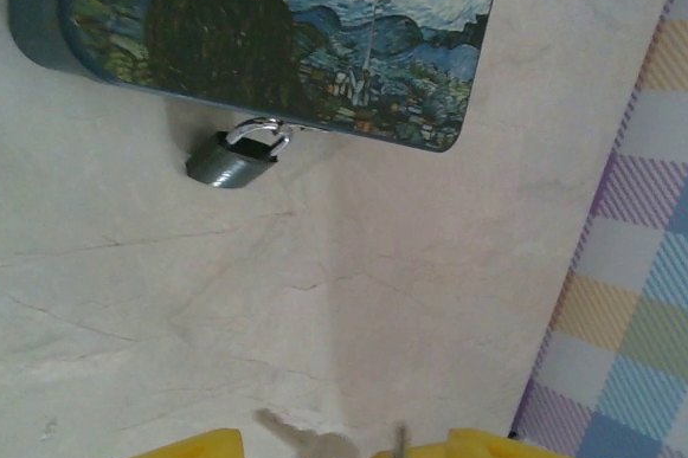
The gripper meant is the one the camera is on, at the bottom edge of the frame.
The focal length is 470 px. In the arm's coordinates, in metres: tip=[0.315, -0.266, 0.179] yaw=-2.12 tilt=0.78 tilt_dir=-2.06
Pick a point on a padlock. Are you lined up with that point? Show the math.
Padlock: at (236, 161)
Where the gripper would land, going straight down: (78, 256)
Error right in the picture ≈ 0.062 m
Error up in the picture ≈ 0.035 m
Picture right, in the arm's axes = (cos(yaw), sin(yaw)) = (cos(-2.12), sin(-2.12)) = (-0.522, -0.853)
Picture up, in the arm's axes = (-sin(yaw), cos(yaw)) = (0.853, -0.522)
Move = error right × picture right + error up × picture up = 0.062 × (-0.522, -0.853) + 0.035 × (0.853, -0.522) = (-0.003, -0.071) m
New position = tip + move = (0.315, -0.266) + (-0.003, -0.071) = (0.312, -0.337) m
Length of the move = √((-0.003)² + (-0.071)²) = 0.071 m
Lined up (within 0.02 m)? 0.071 ≥ 0.02, so no
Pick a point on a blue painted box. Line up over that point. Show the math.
Blue painted box: at (325, 51)
Where the gripper would land, going straight down: (78, 256)
Error right in the picture ≈ 0.070 m
Error up in the picture ≈ 0.077 m
Picture right, in the arm's axes = (cos(yaw), sin(yaw)) = (cos(-2.12), sin(-2.12)) = (-0.522, -0.853)
Picture up, in the arm's axes = (-sin(yaw), cos(yaw)) = (0.853, -0.522)
Move = error right × picture right + error up × picture up = 0.070 × (-0.522, -0.853) + 0.077 × (0.853, -0.522) = (0.029, -0.100) m
New position = tip + move = (0.315, -0.266) + (0.029, -0.100) = (0.344, -0.366) m
Length of the move = √(0.029² + (-0.100)²) = 0.104 m
Already lined up (within 0.02 m)? 0.104 ≥ 0.02, so no
